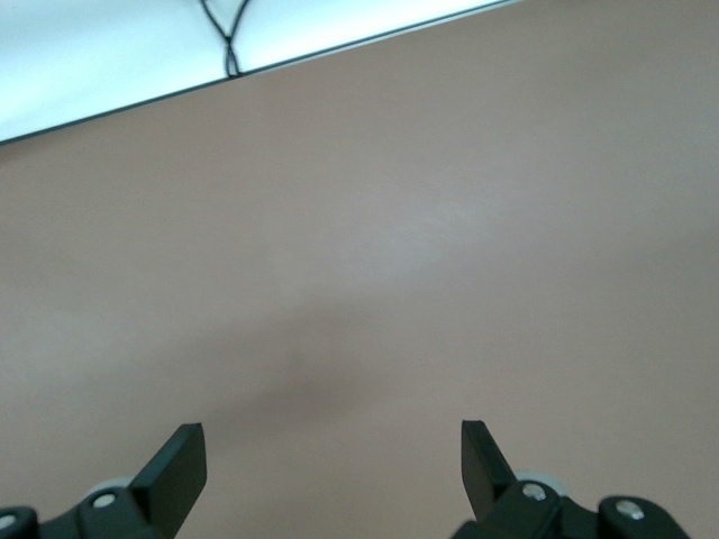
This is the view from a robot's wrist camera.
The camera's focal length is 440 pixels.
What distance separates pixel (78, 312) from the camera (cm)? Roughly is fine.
About 52 cm from the camera.
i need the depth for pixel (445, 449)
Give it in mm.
526 mm, roughly.
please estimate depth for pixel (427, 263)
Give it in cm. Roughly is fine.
Approximately 52 cm.
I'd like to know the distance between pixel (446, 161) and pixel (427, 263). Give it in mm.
Just about 125 mm.
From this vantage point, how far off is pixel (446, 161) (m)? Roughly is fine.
I'd say 0.52 m.
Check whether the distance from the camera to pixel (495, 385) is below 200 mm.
No.
